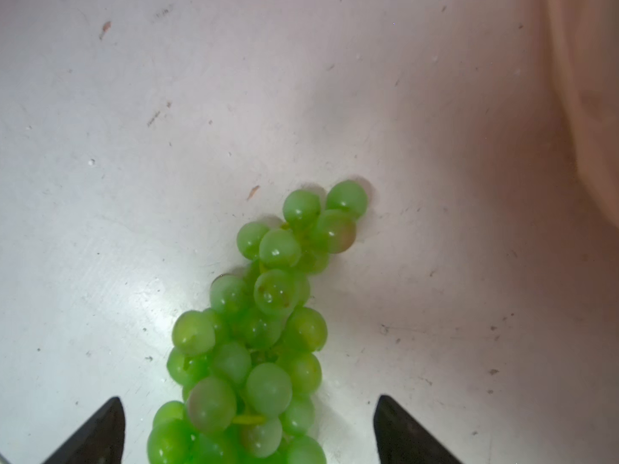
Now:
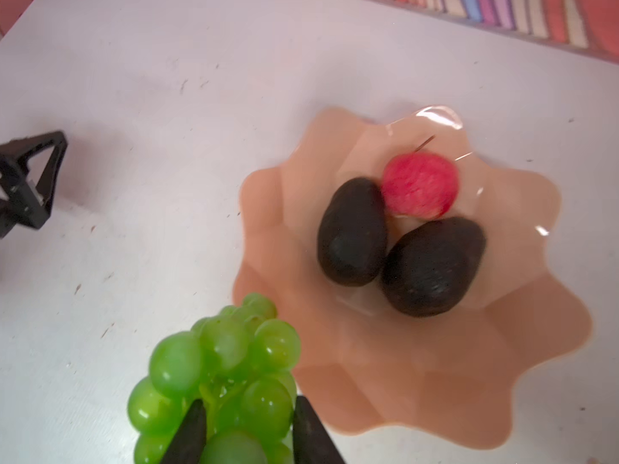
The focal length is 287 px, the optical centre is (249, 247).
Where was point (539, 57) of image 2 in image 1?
out of view
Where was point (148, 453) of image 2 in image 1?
moved
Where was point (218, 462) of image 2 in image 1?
moved
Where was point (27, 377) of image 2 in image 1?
[24, 172]
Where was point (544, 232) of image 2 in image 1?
out of view
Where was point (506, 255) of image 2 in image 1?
out of view
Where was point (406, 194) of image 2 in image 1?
out of view
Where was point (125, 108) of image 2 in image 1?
out of view
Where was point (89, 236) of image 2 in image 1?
out of view
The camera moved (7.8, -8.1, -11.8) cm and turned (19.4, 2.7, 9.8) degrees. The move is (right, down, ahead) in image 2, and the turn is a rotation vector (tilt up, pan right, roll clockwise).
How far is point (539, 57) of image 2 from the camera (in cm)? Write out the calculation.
In image 1: out of view, so can't triangulate
Depth ≈ 32.1 cm
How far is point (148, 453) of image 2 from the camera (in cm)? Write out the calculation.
In image 1: it moved, so can't triangulate
Depth ≈ 8.8 cm
